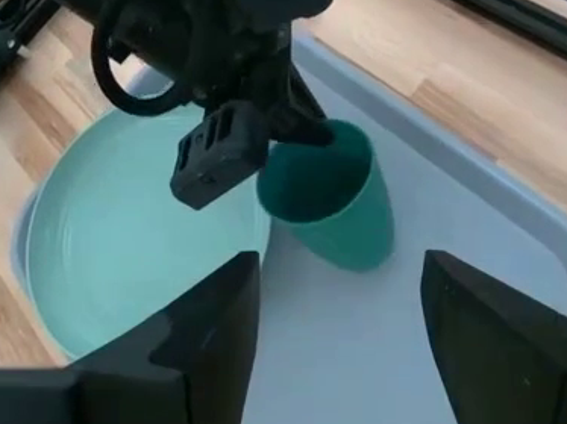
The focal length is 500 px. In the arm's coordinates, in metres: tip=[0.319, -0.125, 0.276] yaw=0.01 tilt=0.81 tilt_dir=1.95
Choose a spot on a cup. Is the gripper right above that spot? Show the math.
Cup: at (322, 188)
Where the gripper would land: (449, 355)
Gap right in the picture ≈ -0.072 m
Gap up in the picture ≈ 0.115 m
Picture right, in the arm's axes = (cos(yaw), sin(yaw)) = (cos(0.01), sin(0.01)) = (1.000, 0.010)
Picture up, in the arm's axes = (-sin(yaw), cos(yaw)) = (-0.010, 1.000)
Move = gap right · picture right + gap up · picture up = -0.072 · (1.000, 0.010) + 0.115 · (-0.010, 1.000) = (-0.073, 0.114) m
New position = tip + move = (0.319, -0.125) + (-0.073, 0.114) = (0.246, -0.011) m
Distance to move = √((-0.073)² + 0.114²) = 0.135 m
Lined up (within 0.02 m)? 0.135 ≥ 0.02, so no
